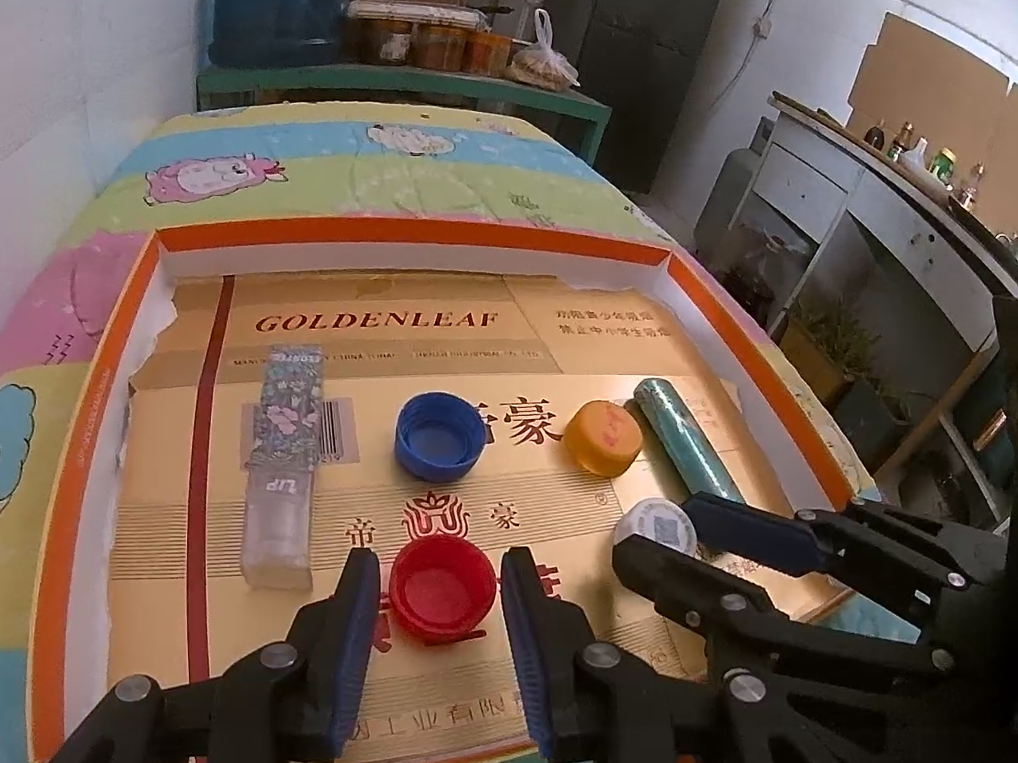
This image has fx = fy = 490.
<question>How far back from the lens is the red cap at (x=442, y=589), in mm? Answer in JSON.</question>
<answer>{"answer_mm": 139}</answer>
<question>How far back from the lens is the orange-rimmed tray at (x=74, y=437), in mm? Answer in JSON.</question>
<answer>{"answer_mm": 118}</answer>
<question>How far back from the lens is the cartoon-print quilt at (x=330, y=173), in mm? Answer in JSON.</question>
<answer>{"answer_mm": 340}</answer>
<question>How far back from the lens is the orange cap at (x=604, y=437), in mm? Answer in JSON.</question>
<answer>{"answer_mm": 176}</answer>
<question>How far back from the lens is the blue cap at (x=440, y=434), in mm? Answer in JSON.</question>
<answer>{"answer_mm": 169}</answer>
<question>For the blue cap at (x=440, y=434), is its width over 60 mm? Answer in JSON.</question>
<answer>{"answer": false}</answer>
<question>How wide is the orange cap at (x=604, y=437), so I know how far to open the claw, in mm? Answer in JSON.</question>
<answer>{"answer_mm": 29}</answer>
